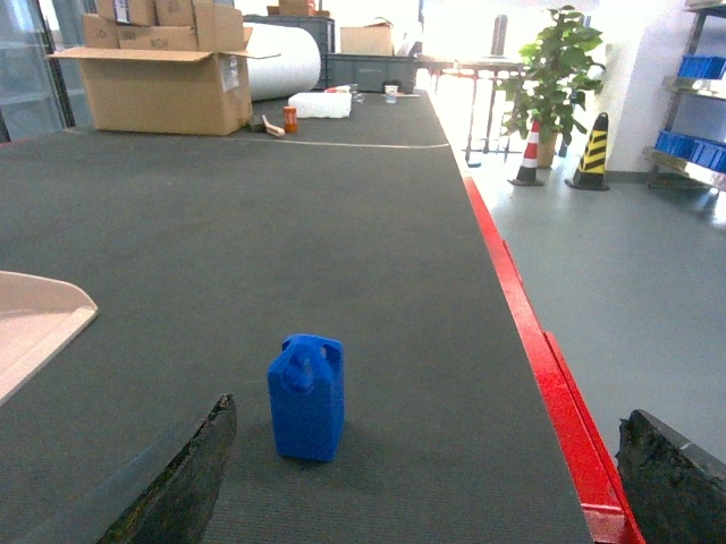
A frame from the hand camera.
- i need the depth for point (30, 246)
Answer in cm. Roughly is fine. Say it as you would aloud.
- sixty-eight centimetres
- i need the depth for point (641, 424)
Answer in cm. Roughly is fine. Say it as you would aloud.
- nine centimetres
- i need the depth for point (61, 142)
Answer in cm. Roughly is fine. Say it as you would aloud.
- one hundred thirty-two centimetres
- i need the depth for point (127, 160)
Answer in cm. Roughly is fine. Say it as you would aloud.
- one hundred fifteen centimetres
